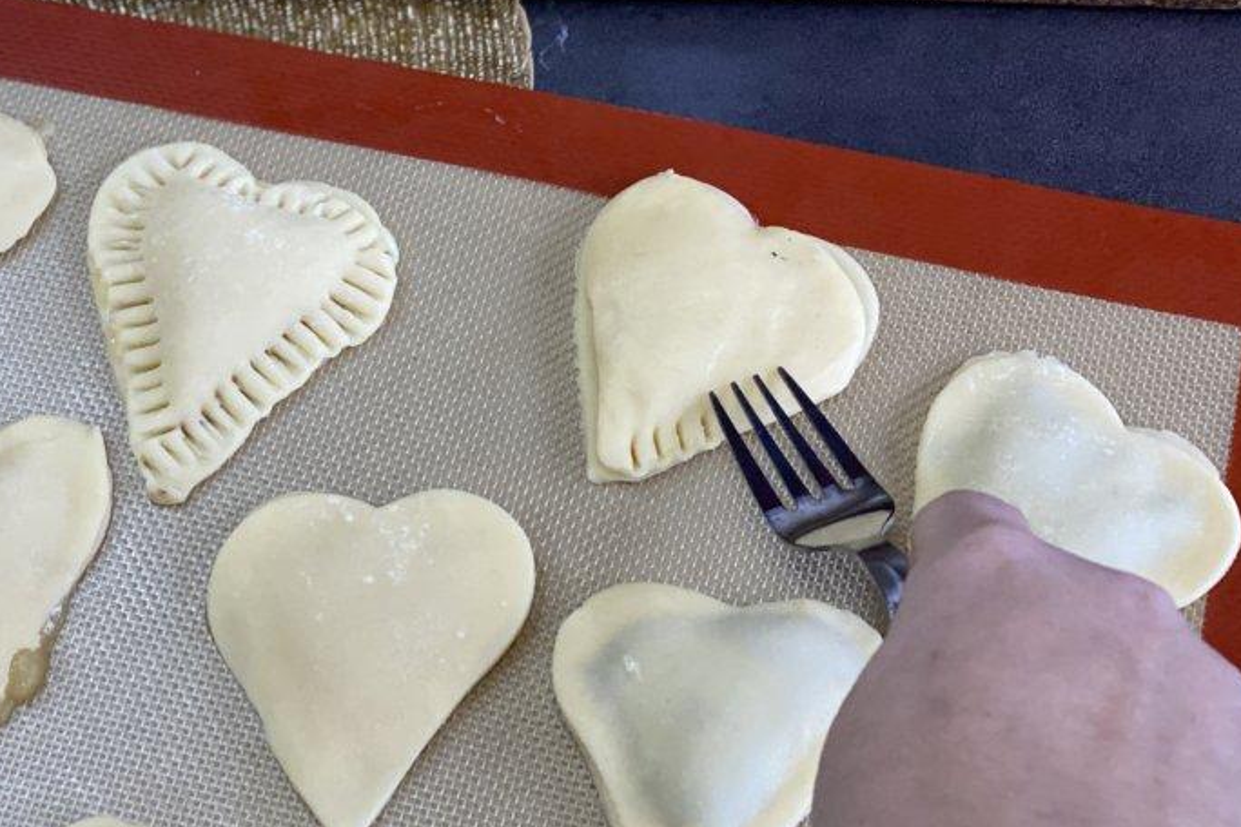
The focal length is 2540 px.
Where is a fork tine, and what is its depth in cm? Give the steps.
Position in the image: (746, 461)
Endpoints: (708, 392), (773, 512)
Apparent size = √((773 − 708)² + (512 − 392)²) = 136 px
Actual size ≈ 2.8 cm
Distance = focal length × actual size / apparent size = 2540 × 2.8 / 136 = 52.3 cm
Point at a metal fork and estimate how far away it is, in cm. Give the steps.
Position in the image: (828, 492)
Endpoints: (733, 385), (900, 603)
Apparent size = √((900 − 733)² + (603 − 385)²) = 275 px
Actual size ≈ 5.6 cm
Distance = focal length × actual size / apparent size = 2540 × 5.6 / 275 = 51.7 cm
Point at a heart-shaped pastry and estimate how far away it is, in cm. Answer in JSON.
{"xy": [703, 733], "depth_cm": 50.4}
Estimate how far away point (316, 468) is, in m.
0.540
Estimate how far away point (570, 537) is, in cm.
53.3
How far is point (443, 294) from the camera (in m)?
0.553
